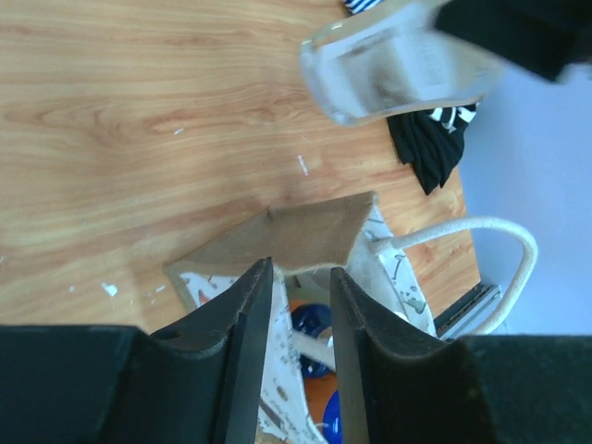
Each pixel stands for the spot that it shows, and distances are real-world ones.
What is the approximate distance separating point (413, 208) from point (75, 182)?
46.9cm

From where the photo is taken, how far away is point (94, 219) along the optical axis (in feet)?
0.989

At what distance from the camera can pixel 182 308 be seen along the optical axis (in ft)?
1.125

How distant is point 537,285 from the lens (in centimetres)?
70.5

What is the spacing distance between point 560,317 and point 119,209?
0.786 m

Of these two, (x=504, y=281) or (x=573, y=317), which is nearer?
(x=573, y=317)

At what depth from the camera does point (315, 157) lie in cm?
46.1

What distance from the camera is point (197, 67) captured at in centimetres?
36.8

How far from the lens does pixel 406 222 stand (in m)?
0.573

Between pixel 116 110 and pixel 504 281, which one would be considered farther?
pixel 504 281

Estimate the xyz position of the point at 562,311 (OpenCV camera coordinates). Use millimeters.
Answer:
(503, 165, 687)

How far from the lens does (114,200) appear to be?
1.022ft

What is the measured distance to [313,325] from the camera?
0.860 feet

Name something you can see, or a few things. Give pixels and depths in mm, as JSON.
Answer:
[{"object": "bag", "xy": [305, 236], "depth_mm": 307}]

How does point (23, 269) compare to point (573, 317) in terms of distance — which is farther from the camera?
point (573, 317)

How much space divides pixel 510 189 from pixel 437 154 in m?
0.225

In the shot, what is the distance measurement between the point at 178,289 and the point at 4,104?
19.8cm

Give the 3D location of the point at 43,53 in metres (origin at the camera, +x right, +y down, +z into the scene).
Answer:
(-0.207, -0.138, 0.286)
